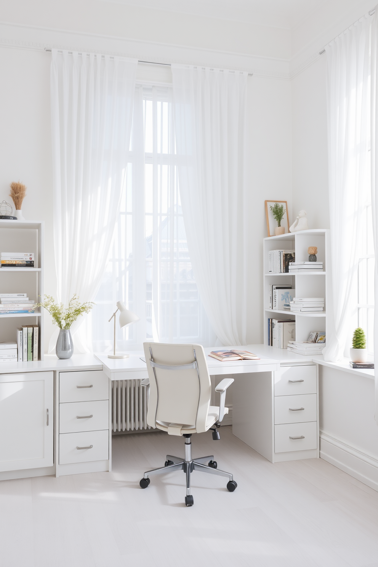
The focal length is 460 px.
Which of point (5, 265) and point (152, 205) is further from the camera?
point (152, 205)

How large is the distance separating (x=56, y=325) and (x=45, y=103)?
67.1 inches

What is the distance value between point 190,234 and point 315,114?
56.1 inches

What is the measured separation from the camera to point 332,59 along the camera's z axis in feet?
10.9

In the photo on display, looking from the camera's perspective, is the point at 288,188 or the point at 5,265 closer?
the point at 5,265

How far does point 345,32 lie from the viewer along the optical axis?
3.19m

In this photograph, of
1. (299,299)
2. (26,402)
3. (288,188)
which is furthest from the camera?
(288,188)

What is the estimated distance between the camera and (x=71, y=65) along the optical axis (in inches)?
138

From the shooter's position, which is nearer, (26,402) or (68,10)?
(26,402)

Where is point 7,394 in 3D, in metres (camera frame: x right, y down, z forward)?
(-1.15, 0.70, 2.87)

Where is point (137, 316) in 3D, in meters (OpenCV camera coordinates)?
(-0.39, 0.24, 3.41)

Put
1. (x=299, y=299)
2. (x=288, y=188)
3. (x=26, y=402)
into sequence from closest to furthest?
1. (x=26, y=402)
2. (x=299, y=299)
3. (x=288, y=188)

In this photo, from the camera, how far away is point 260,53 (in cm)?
402

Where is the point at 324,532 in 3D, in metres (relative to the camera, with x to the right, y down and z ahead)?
(0.67, 1.24, 2.27)

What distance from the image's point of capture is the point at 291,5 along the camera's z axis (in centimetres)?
376

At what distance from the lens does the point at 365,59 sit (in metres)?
2.95

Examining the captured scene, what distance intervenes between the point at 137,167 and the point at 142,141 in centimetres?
22

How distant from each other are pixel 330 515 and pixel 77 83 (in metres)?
3.38

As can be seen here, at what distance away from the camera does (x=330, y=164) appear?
3.28 m

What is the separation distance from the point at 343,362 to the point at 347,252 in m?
0.77

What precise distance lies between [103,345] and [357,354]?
74.0 inches

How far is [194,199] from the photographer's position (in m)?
3.75

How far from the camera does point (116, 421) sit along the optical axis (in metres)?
3.66
